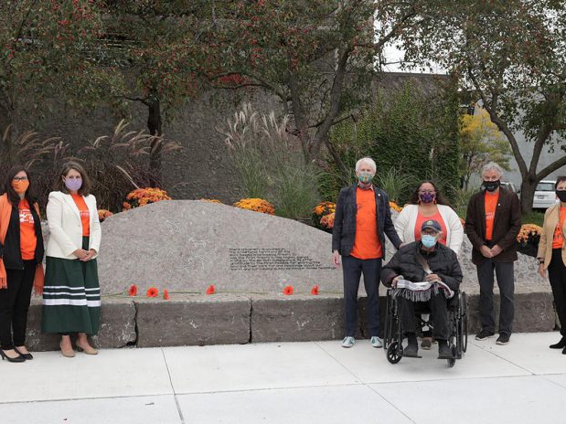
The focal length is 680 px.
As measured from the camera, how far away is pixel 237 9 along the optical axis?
9872 mm

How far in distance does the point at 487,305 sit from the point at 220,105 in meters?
8.15

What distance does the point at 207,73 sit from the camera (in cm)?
1065

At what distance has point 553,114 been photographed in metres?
13.8

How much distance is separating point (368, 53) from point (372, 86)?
18.2ft

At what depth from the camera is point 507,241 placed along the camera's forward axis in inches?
247

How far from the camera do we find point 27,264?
5629 mm

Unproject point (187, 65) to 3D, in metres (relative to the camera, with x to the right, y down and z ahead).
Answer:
(-1.37, -2.12, 9.85)

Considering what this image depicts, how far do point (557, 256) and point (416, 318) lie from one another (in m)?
1.50

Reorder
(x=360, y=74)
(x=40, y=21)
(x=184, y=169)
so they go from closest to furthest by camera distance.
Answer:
(x=40, y=21) < (x=360, y=74) < (x=184, y=169)

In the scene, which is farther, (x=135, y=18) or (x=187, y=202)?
(x=135, y=18)

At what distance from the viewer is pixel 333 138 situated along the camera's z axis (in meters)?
12.5

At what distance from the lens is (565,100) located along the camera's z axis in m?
11.3

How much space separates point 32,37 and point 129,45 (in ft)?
8.23

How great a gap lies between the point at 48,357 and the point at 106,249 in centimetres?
151

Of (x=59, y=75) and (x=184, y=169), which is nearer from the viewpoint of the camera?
(x=59, y=75)

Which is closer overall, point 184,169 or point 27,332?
point 27,332

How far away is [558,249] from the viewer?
241 inches

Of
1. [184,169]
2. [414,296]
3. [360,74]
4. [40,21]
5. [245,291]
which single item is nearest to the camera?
[414,296]

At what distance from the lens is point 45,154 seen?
13191 mm

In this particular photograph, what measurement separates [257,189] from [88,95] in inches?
104

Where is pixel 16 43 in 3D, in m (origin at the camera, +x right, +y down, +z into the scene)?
(-3.39, -2.14, 8.68)

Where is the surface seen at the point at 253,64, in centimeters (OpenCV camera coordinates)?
(-42, -213, 983)
